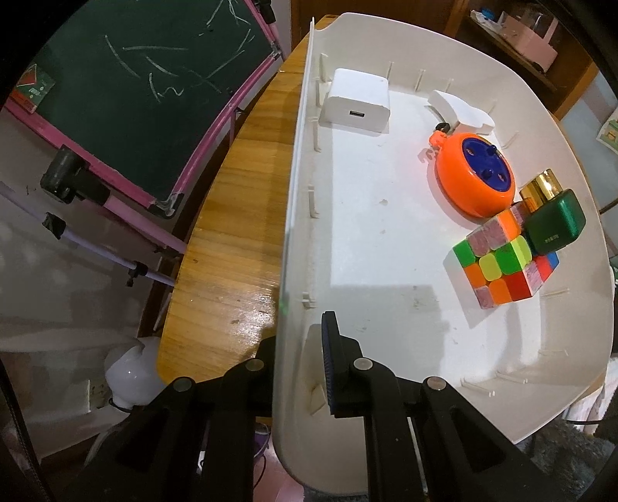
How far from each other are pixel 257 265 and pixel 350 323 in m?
0.071

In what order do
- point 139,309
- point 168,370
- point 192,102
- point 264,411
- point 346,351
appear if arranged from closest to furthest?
point 264,411, point 346,351, point 168,370, point 192,102, point 139,309

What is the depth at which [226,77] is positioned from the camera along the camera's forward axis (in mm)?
337

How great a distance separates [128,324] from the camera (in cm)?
60.1

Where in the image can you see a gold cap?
(539, 189)

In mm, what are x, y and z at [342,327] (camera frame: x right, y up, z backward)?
(20, -42, -140)

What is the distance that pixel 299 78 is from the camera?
0.703ft

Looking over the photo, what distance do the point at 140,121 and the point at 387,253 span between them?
355 mm

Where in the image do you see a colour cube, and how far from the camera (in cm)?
[502, 267], 11.5 cm

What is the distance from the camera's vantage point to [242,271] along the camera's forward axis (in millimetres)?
154

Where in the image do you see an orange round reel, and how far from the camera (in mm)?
[475, 178], 133 mm

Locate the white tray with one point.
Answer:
[297,201]

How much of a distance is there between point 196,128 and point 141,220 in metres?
0.180

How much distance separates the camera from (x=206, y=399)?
63mm

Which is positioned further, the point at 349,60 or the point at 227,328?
the point at 349,60

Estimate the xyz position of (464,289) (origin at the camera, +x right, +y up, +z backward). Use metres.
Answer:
(0.114, -0.023, -0.147)

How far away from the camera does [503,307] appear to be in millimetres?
142

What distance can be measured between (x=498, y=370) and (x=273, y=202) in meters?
0.223

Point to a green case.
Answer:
(554, 224)

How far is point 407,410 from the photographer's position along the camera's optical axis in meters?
0.063

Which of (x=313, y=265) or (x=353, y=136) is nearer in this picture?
(x=313, y=265)

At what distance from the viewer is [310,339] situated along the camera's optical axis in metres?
0.135

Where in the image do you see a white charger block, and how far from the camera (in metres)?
(357, 102), 0.158 metres
